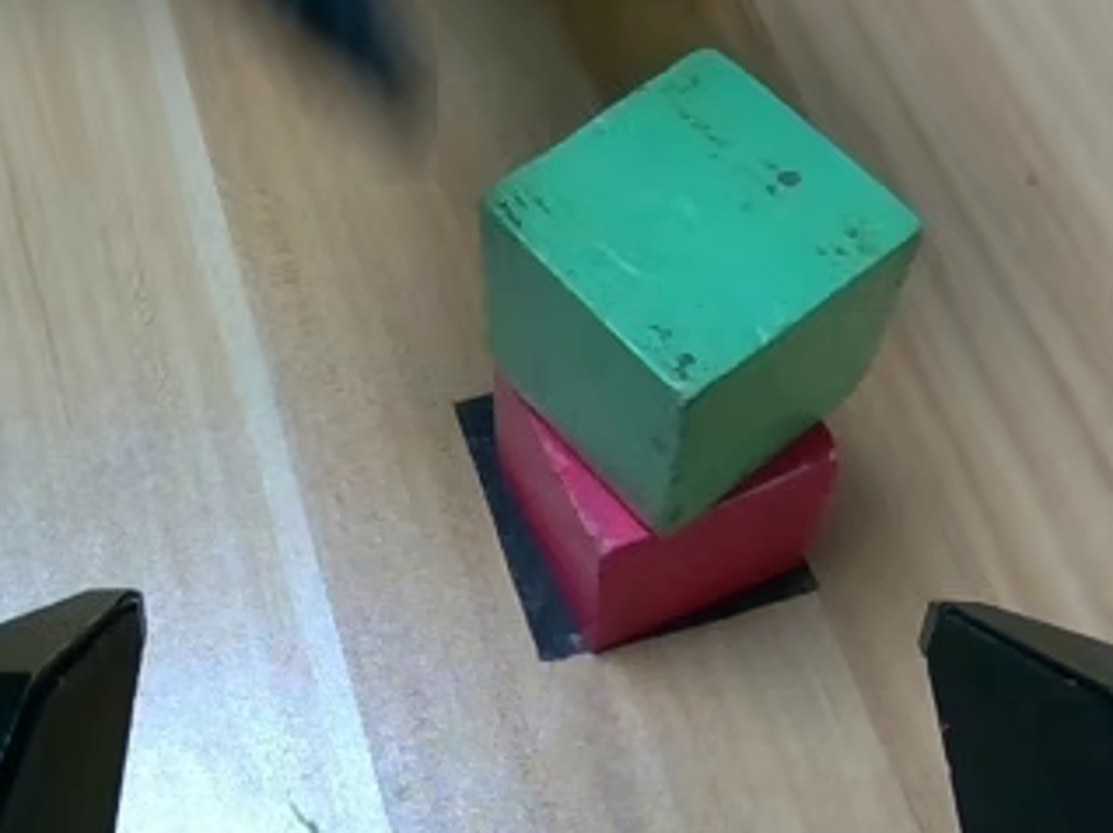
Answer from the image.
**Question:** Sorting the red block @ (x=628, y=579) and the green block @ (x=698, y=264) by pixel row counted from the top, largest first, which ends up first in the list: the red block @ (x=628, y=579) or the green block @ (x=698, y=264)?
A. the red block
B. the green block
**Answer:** A

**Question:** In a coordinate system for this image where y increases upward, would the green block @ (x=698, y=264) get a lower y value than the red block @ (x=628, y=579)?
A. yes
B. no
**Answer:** B

